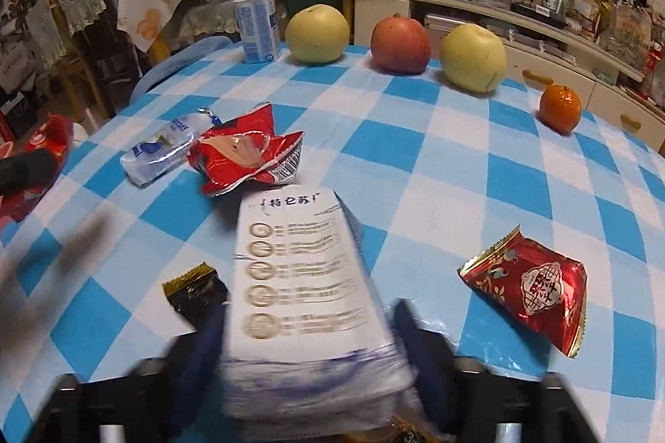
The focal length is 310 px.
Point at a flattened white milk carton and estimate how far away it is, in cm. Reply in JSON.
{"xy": [302, 277], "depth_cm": 11.0}
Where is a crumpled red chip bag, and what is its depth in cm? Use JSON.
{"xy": [248, 149], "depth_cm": 17.7}
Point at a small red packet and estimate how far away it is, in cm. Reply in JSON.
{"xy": [534, 287], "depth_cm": 12.0}
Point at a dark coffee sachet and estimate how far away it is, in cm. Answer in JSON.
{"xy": [198, 297], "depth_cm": 14.5}
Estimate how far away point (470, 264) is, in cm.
15.2
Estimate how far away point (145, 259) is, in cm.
17.5
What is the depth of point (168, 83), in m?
0.372
